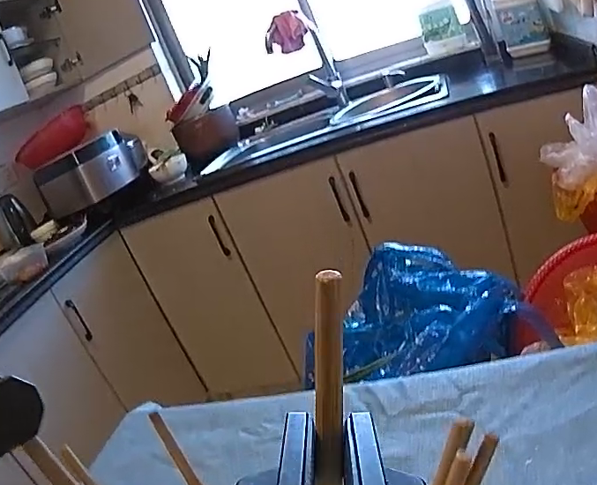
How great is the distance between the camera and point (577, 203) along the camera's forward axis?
1005 mm

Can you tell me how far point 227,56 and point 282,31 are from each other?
17.99 inches

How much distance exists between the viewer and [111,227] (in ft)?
5.257

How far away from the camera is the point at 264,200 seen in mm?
1473

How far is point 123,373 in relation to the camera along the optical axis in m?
1.493

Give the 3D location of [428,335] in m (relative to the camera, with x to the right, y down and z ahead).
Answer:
(0.163, 0.116, 0.664)

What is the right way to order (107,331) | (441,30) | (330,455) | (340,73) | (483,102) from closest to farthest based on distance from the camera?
(330,455) < (483,102) < (107,331) < (441,30) < (340,73)

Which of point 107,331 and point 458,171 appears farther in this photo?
point 107,331

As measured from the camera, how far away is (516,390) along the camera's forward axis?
17.25 inches

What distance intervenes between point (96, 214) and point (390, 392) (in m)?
1.369

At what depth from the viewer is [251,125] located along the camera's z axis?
1.958 m

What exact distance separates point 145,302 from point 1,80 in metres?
0.913

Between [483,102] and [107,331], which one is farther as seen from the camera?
[107,331]

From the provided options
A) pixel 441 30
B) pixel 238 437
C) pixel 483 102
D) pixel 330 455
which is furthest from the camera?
pixel 441 30

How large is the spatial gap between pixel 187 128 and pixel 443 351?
4.489 feet

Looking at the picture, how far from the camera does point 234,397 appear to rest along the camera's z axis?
1842 millimetres

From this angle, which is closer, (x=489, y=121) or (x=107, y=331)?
(x=489, y=121)

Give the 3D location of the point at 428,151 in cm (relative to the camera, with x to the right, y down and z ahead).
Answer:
(31.9, -23.0, 130.9)

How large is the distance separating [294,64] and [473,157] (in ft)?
2.947

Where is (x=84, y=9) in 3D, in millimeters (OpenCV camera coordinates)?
(-847, -934, 1889)

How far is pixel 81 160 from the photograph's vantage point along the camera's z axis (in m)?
1.548

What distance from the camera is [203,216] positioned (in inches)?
60.71

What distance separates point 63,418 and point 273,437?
3.142 ft
